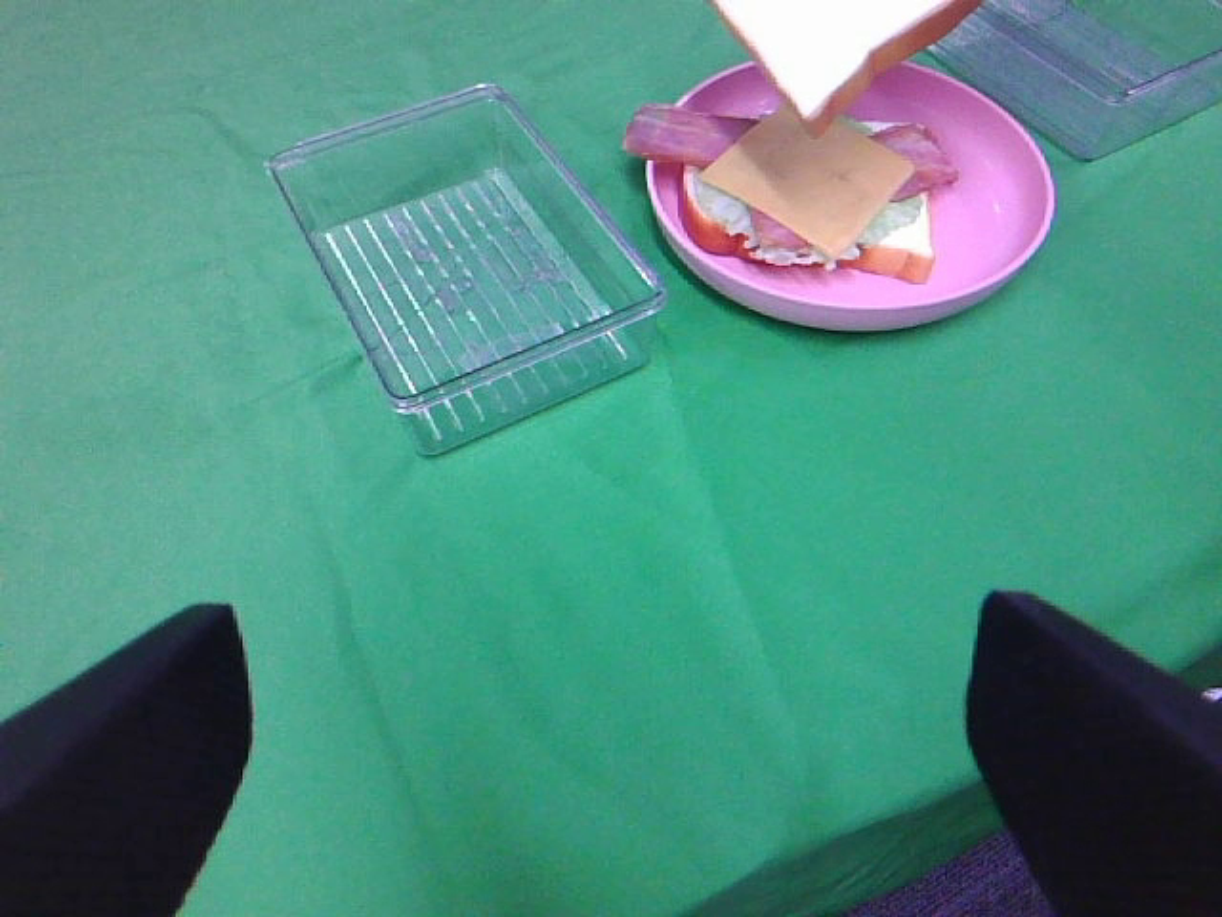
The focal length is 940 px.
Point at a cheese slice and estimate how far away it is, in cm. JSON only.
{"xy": [825, 182], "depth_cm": 48.3}
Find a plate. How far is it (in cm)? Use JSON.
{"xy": [995, 214], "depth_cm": 50.8}
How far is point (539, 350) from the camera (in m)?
0.405
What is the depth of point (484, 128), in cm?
52.9
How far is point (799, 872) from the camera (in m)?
0.340
